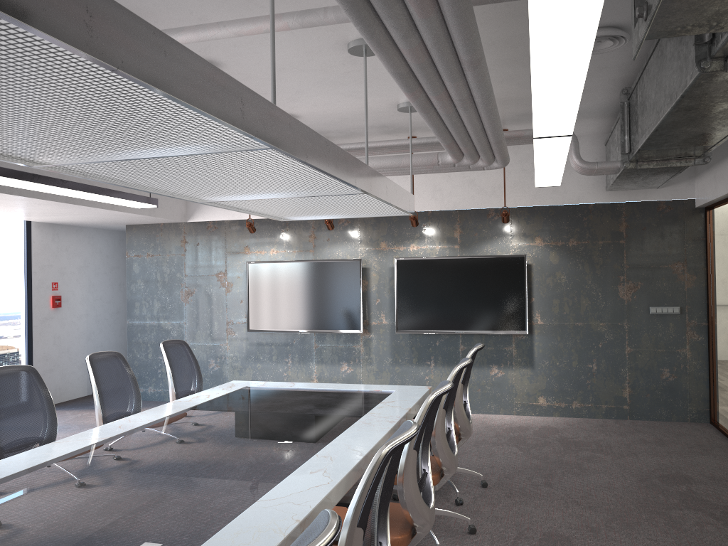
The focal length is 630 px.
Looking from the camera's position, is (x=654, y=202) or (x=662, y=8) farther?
(x=654, y=202)

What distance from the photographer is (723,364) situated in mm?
6636

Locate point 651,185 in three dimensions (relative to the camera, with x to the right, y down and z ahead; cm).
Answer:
(321, -97, 704)

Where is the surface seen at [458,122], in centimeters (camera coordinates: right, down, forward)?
(69, -109, 459)

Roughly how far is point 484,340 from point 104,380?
15.1 ft

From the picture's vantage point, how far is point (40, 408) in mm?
4138

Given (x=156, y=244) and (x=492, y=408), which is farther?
(x=156, y=244)

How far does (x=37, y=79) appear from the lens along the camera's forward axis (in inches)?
75.8

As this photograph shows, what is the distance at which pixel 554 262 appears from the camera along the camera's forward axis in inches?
298

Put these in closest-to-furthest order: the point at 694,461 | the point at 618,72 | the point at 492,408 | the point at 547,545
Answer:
1. the point at 547,545
2. the point at 618,72
3. the point at 694,461
4. the point at 492,408

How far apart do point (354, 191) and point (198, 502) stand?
244 centimetres

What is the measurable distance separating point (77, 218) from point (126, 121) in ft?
21.0

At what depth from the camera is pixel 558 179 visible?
4.98m

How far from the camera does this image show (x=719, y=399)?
6.80m

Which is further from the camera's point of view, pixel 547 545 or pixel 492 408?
pixel 492 408

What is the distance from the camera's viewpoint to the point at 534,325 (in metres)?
7.62

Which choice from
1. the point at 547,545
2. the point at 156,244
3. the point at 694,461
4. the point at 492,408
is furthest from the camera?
the point at 156,244

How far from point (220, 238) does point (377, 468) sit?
279 inches

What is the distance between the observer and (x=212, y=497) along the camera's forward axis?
2755 mm

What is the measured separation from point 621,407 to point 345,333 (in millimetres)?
3416

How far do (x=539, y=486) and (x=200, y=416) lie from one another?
2729mm

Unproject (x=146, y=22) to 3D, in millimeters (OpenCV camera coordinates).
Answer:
(-663, -765, 1924)

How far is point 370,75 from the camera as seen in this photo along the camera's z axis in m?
5.13
